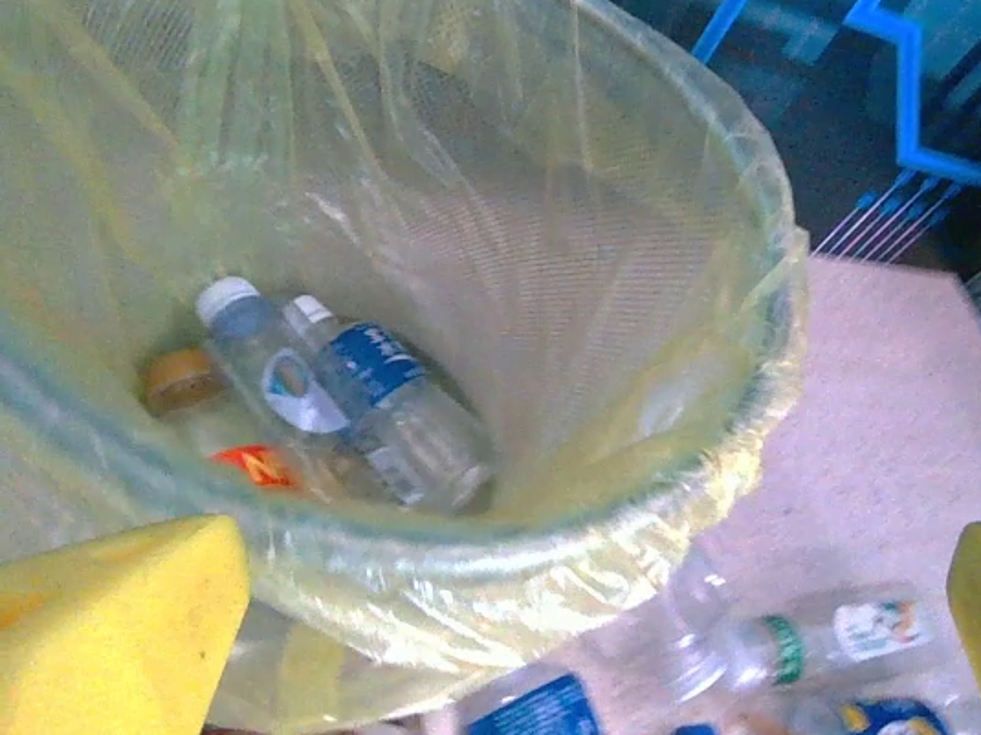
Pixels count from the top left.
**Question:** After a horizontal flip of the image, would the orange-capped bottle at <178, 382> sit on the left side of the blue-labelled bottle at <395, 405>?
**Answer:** no

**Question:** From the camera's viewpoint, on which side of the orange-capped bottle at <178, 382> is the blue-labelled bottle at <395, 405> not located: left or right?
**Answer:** left

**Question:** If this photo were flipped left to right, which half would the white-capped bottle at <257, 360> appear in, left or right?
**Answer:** right

